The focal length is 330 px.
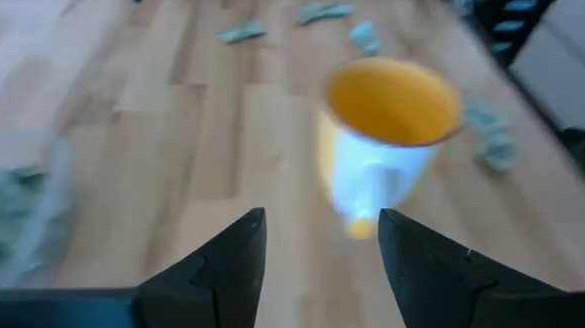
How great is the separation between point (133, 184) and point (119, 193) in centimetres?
1.3

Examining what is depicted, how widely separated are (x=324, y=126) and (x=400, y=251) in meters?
0.127

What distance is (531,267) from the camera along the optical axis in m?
0.239

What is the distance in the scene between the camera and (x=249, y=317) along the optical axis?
82 millimetres

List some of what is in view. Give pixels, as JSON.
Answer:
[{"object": "orange cup", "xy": [392, 133]}]

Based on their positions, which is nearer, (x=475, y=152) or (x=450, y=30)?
(x=475, y=152)

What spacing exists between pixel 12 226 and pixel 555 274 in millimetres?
382

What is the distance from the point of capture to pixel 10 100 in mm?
334

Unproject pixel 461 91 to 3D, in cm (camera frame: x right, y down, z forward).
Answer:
(19.5, -8.4, 37.3)

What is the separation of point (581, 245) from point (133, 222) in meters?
0.352

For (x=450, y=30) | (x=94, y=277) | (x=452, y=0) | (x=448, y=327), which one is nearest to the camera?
(x=448, y=327)

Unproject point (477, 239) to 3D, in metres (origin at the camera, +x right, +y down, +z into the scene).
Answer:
(0.146, 0.060, 0.253)

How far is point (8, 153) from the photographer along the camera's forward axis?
0.949 ft

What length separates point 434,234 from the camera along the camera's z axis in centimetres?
8.3

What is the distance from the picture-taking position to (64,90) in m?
0.348

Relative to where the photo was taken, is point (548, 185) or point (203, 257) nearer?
point (203, 257)

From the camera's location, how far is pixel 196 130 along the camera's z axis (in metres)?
0.317

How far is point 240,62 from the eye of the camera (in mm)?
394
